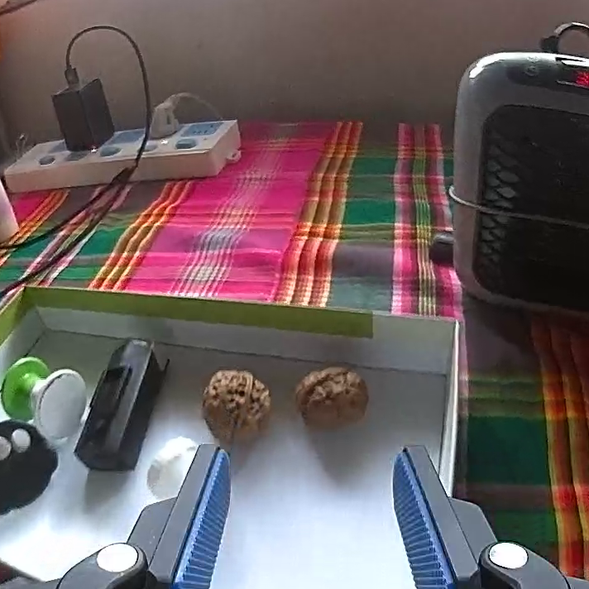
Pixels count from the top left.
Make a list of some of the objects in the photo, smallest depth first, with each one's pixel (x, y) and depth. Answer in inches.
1. brown walnut: [236, 405], 7.9 in
2. brown walnut: [329, 398], 8.0 in
3. black plastic holder: [122, 404], 8.3 in
4. green and white knob: [55, 402], 8.4 in
5. white power strip: [203, 149], 15.9 in
6. black power adapter: [84, 119], 16.7 in

